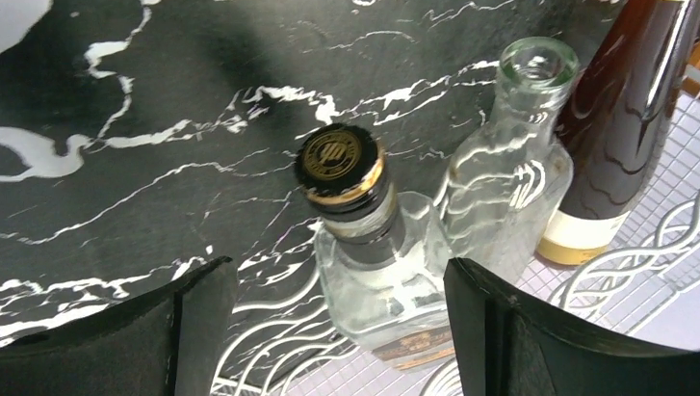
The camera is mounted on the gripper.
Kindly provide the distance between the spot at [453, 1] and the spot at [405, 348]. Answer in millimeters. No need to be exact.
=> 173
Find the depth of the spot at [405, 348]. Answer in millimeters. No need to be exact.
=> 227
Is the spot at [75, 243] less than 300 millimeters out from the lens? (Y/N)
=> Y
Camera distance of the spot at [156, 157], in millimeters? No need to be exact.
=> 149
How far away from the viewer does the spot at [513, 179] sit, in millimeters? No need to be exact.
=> 209
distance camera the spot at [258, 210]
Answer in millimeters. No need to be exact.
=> 200
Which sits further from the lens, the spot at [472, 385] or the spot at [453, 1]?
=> spot at [453, 1]
